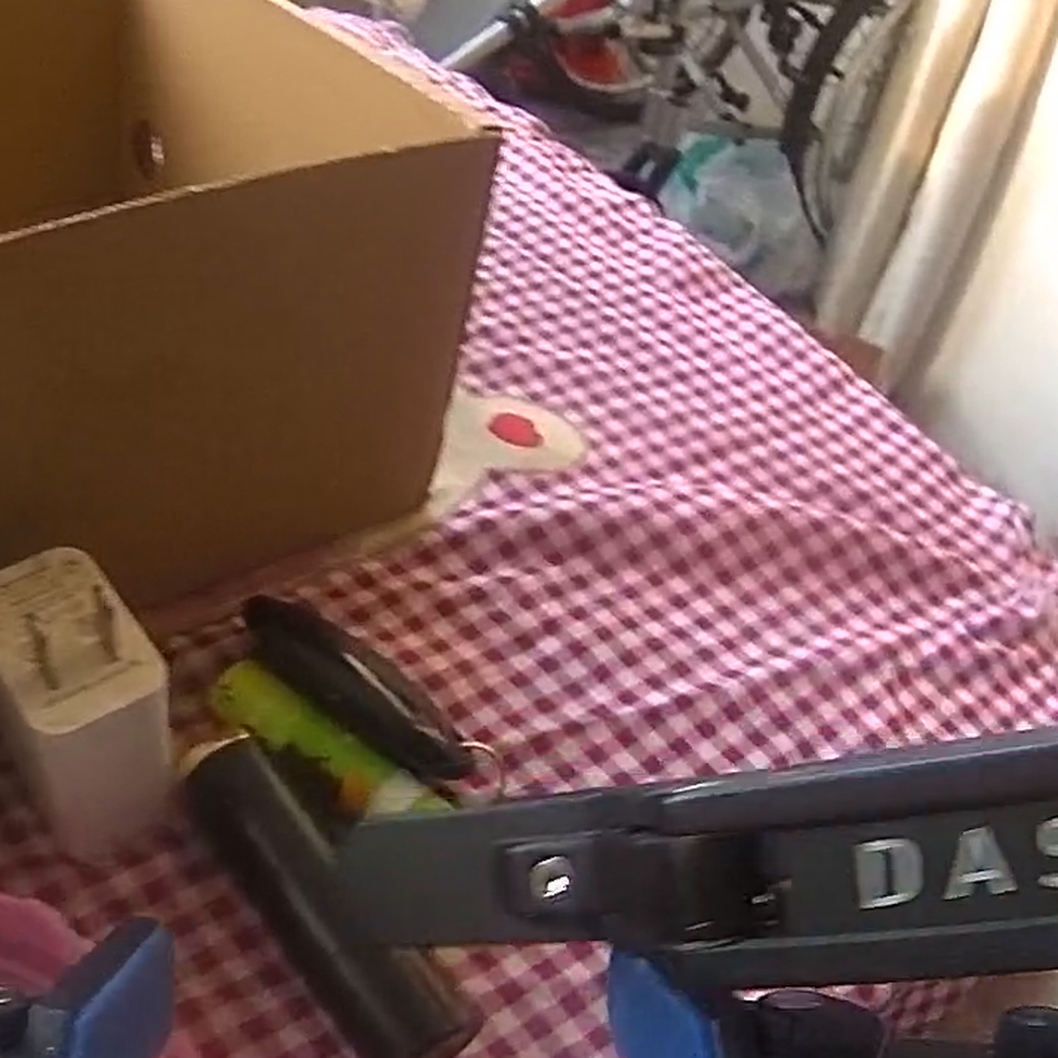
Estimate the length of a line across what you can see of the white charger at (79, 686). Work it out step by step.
Real size ≈ 5.8 cm
Edges: (25, 560), (142, 834)
Apparent size = √((142 - 25)² + (834 - 560)²) = 298 px
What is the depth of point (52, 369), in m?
0.189
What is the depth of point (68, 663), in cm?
19.0
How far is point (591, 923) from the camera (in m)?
0.098
